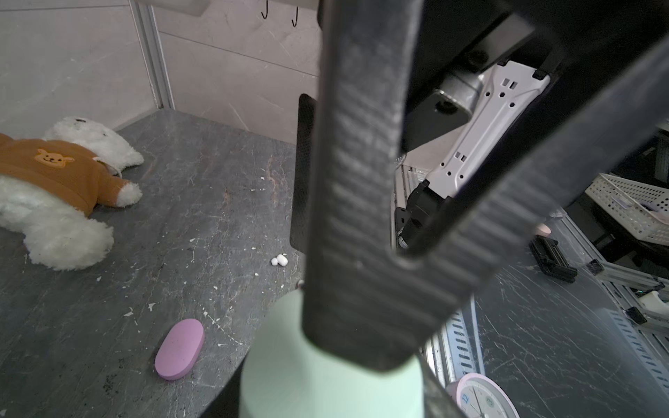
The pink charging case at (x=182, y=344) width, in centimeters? 4.5cm
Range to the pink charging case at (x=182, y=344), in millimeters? 283mm
